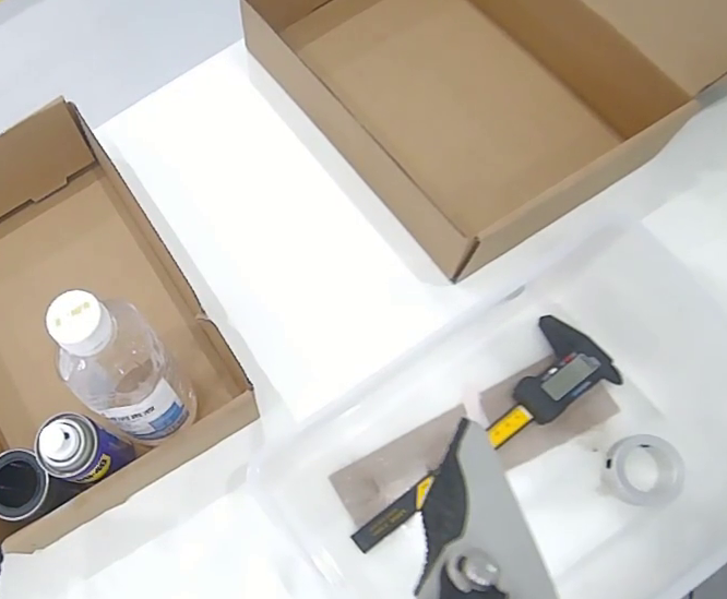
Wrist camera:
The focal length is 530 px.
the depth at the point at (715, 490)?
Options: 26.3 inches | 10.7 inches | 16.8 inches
16.8 inches

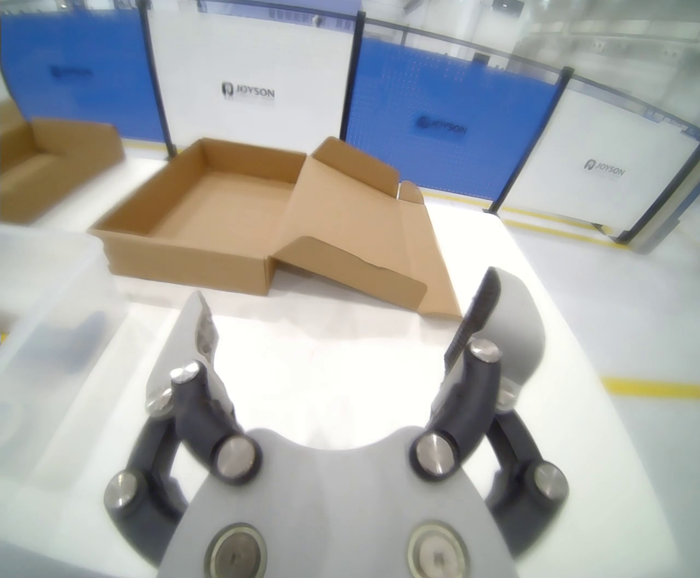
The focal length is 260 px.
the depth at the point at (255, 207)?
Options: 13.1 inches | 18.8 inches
18.8 inches

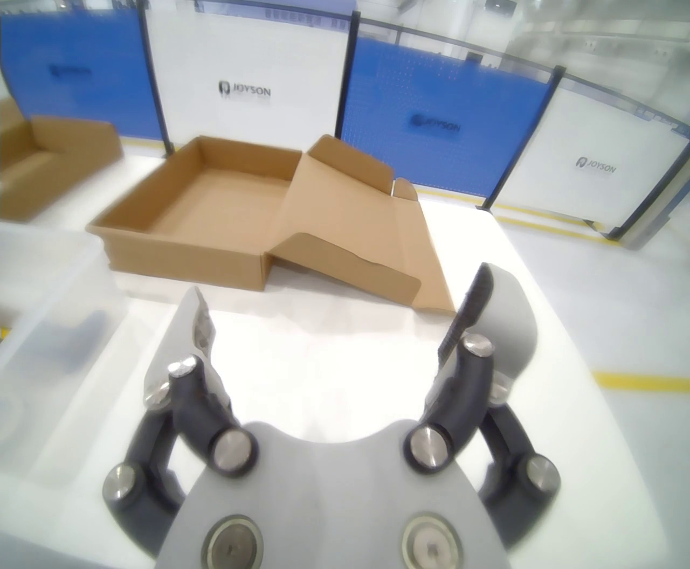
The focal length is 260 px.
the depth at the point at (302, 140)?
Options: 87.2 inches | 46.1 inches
87.2 inches

